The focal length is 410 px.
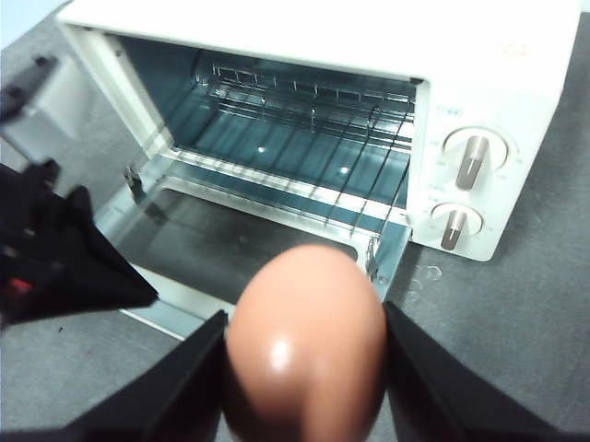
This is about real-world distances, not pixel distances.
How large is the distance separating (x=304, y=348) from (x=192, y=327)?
0.314m

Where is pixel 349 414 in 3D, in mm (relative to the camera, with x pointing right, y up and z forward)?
(10, -41, 87)

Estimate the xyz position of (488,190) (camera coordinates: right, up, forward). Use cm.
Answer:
(12.2, 1.9, 27.5)

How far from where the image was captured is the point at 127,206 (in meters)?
0.472

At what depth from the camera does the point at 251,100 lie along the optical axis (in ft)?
1.605

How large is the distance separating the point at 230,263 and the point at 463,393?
350 mm

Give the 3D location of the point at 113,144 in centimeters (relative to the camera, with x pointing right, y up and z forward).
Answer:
(-24.3, 9.8, 53.8)

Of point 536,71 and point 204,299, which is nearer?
point 536,71

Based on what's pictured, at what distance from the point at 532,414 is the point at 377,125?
0.400 m

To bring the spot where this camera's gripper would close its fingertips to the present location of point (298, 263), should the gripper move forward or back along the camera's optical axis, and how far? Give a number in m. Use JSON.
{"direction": "back", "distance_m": 0.019}

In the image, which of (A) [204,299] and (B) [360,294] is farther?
(A) [204,299]

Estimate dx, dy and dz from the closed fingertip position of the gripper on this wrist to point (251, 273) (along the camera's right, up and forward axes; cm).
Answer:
(-5.0, -2.3, 27.8)

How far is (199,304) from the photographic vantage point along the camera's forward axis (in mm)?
389

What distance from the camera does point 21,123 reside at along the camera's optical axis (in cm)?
20.9

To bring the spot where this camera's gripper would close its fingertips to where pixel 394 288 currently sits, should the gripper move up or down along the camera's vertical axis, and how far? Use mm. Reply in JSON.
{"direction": "down", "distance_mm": 32}

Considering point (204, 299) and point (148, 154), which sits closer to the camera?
point (204, 299)

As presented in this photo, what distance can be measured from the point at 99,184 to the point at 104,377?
0.773ft

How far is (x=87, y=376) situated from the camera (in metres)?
0.365

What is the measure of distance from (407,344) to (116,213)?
0.442 meters

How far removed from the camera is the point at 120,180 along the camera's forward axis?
1.631ft

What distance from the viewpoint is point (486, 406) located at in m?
0.071

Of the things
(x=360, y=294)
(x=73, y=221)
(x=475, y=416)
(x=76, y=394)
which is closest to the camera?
(x=475, y=416)

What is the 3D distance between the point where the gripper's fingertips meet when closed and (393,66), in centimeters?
16.7

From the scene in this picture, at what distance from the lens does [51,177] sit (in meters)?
0.239

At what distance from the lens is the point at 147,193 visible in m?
0.479

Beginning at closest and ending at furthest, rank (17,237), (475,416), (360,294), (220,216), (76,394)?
1. (475,416)
2. (360,294)
3. (17,237)
4. (76,394)
5. (220,216)

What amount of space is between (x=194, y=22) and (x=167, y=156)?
0.187m
